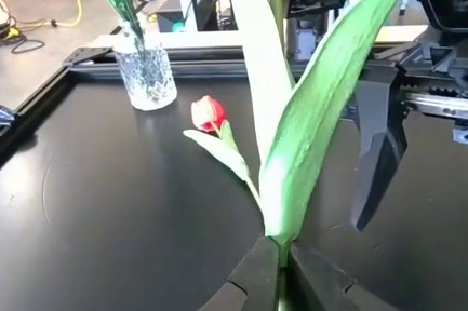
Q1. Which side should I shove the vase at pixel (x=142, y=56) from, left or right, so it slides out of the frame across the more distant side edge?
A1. left

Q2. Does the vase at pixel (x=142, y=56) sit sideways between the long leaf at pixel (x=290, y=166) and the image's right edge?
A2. no

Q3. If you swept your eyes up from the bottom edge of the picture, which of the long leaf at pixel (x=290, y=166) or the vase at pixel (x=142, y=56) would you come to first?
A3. the long leaf

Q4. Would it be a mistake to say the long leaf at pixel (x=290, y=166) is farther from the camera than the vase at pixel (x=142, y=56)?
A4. yes

